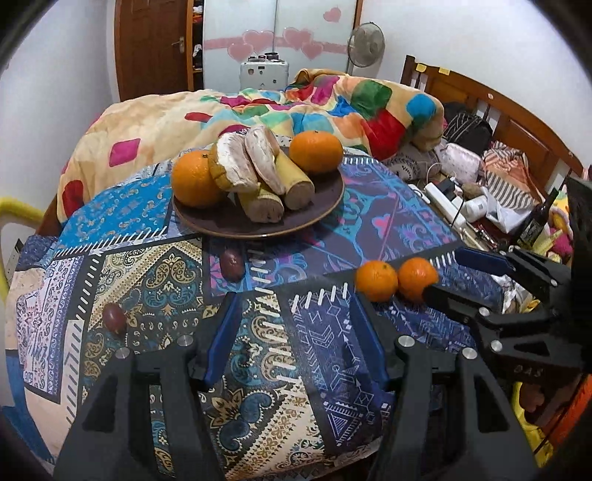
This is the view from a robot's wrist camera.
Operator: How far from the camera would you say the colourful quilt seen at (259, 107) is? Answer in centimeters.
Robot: Looks like 63.6cm.
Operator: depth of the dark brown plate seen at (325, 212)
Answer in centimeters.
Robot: Maybe 20.4cm.
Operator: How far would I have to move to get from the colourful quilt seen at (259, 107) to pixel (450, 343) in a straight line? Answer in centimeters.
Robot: approx 74.8cm
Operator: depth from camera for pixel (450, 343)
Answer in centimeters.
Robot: Pixel (450, 343) sits about 13.6cm away.
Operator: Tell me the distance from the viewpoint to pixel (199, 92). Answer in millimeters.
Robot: It's 742mm away.
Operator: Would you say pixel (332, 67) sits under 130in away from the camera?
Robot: yes
